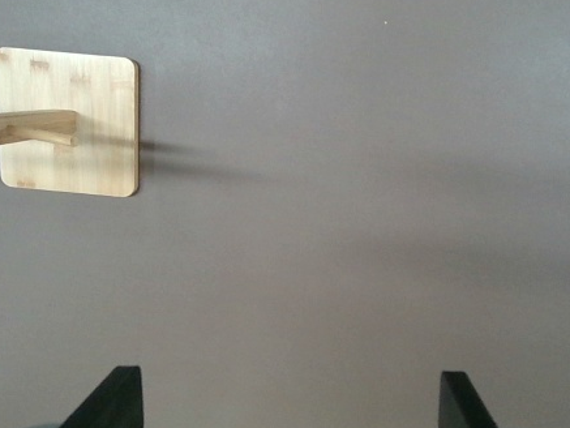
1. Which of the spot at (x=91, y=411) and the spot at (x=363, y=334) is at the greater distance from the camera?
The spot at (x=363, y=334).
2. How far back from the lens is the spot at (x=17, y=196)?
63.9 centimetres.
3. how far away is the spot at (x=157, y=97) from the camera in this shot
59.5 centimetres.
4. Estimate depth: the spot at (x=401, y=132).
57.9 centimetres.
